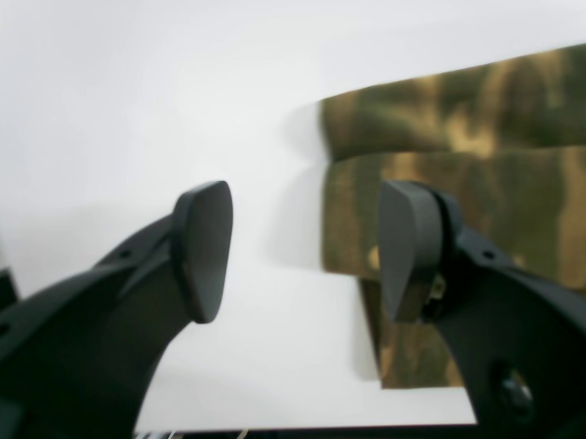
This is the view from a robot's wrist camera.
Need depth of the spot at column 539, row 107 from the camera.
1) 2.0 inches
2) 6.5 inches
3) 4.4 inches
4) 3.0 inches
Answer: 2
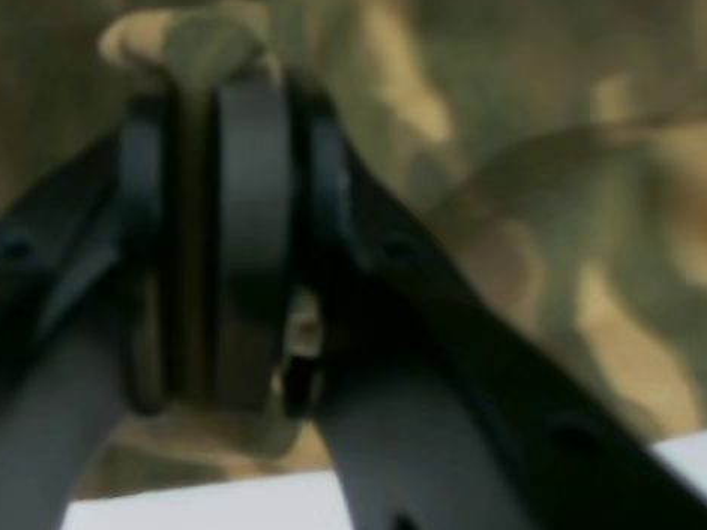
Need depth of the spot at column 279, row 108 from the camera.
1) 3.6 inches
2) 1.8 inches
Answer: 1
